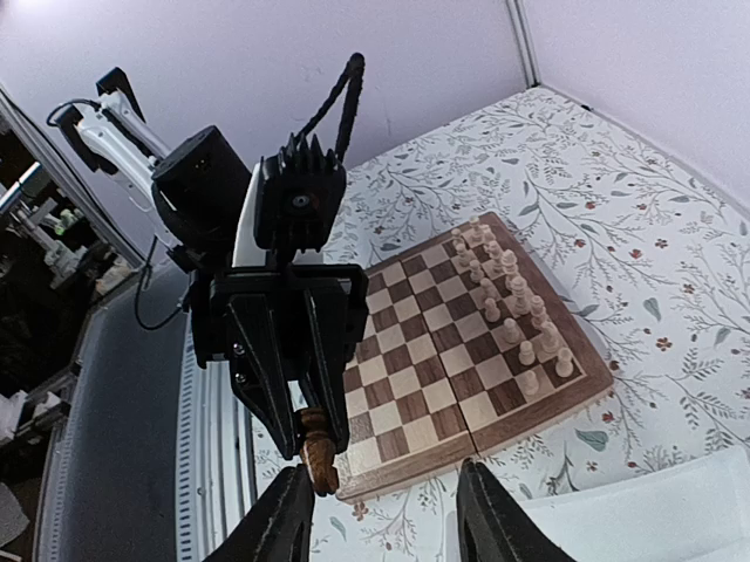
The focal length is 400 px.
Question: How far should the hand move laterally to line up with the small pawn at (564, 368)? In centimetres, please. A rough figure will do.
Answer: Right 17 centimetres.

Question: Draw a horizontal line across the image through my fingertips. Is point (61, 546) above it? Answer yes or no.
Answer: No.

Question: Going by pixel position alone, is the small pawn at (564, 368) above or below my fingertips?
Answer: Above.

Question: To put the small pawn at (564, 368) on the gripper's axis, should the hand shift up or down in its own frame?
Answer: Down.

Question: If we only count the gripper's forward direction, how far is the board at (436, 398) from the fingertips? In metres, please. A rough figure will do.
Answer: About 0.23 metres.

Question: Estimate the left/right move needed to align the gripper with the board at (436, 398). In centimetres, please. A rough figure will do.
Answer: Right 6 centimetres.

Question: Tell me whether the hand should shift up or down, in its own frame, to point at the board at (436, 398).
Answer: Down.

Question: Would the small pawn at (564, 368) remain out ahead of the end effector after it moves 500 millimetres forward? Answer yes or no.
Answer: No.

